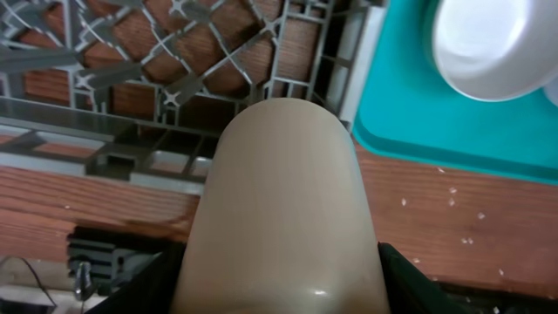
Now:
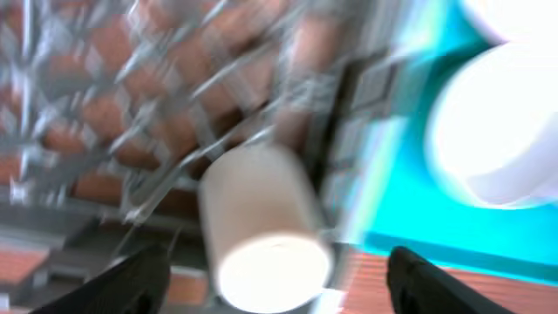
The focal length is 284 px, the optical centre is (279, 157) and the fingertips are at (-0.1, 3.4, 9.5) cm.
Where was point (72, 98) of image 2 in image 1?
[106, 19]
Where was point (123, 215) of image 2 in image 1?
[156, 125]
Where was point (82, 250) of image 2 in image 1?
[129, 145]
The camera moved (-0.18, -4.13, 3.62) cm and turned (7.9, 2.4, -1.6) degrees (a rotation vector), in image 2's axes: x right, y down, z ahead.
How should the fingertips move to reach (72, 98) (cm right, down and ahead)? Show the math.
In image 1: (106, 19)
Lens distortion: small
Without the rotation = (106, 19) rotated by (-7.9, -2.4, 1.6) degrees = (103, 57)
Parallax in y = 57 − 98 = -41 px
Pixels from centre = 57 − 157 = -100 px
Depth = (focal length × move down − pixels from centre × move ahead) ÷ parallax = (284 × (-4.13) − (-100) × 3.62) ÷ (-41) = (-1172.92 − (-362)) ÷ (-41) = -810.92 ÷ (-41) = 19.8 cm
Right of the camera ≈ -14.7 cm
Down from the camera ≈ -4.2 cm
From the fingertips = (right, down, depth) − fingertips = (-14.7, -4.2, 19.8) − (-0.1, 3.4, 9.5) = (-14.6, -7.6, 10.3) cm
Between the fingers? no
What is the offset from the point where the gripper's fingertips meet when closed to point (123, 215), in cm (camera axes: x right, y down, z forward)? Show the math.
In image 1: (156, 125)
Lens distortion: small
Without the rotation = (156, 125) rotated by (-7.9, -2.4, 1.6) degrees = (143, 160)
Parallax in y = 160 − 215 = -55 px
Pixels from centre = 160 − 157 = 3 px
Depth = (focal length × move down − pixels from centre × move ahead) ÷ parallax = (284 × (-4.13) − 3 × 3.62) ÷ (-55) = (-1172.92 − 10.86) ÷ (-55) = -1183.78 ÷ (-55) = 21.5 cm
Right of the camera ≈ -12.0 cm
Down from the camera ≈ 4.4 cm
From the fingertips = (right, down, depth) − fingertips = (-12.0, 4.4, 21.5) − (-0.1, 3.4, 9.5) = (-11.9, 1.0, 12.0) cm
Between the fingers? no
